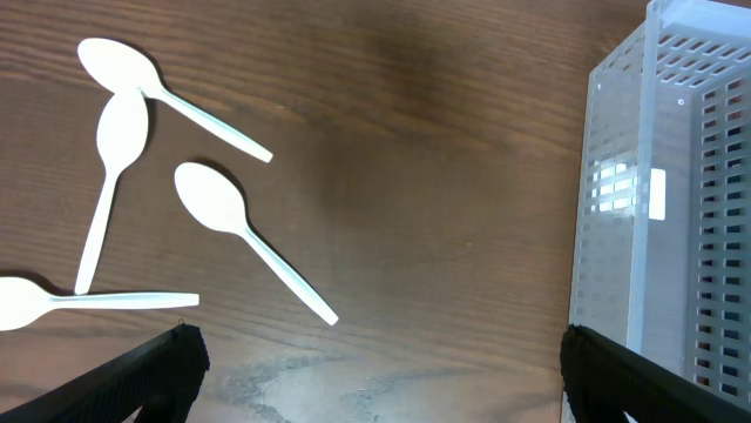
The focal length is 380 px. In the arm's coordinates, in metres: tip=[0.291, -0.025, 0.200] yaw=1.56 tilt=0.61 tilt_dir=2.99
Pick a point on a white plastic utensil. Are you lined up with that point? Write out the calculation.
White plastic utensil: pixel (27, 301)
Going straight down, the gripper lands at: (350, 293)
Error right in the image ≈ -0.238 m
Error up in the image ≈ -0.008 m
Image right, in the arm's axes = (cos(yaw), sin(yaw)) = (cos(1.56), sin(1.56)) = (0.011, 1.000)
Image up, in the arm's axes = (-sin(yaw), cos(yaw)) = (-1.000, 0.011)
Move = error right × image right + error up × image up = -0.238 × (0.011, 1.000) + (-0.008) × (-1.000, 0.011) = (0.005, -0.238) m
New position = tip + move = (0.291, -0.025) + (0.005, -0.238) = (0.296, -0.263) m
Distance to move = √(0.005² + (-0.238)²) = 0.238 m
Lined up (within 0.02 m)? 0.238 ≥ 0.02, so no
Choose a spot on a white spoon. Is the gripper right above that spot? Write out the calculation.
White spoon: pixel (209, 194)
Going straight down, the gripper lands at: (350, 293)
Error right in the image ≈ -0.113 m
Error up in the image ≈ 0.075 m
Image right, in the arm's axes = (cos(yaw), sin(yaw)) = (cos(1.56), sin(1.56)) = (0.011, 1.000)
Image up, in the arm's axes = (-sin(yaw), cos(yaw)) = (-1.000, 0.011)
Move = error right × image right + error up × image up = -0.113 × (0.011, 1.000) + 0.075 × (-1.000, 0.011) = (-0.076, -0.112) m
New position = tip + move = (0.291, -0.025) + (-0.076, -0.112) = (0.215, -0.137) m
Distance to move = √((-0.076)² + (-0.112)²) = 0.135 m
Lined up (within 0.02 m)? 0.135 ≥ 0.02, so no
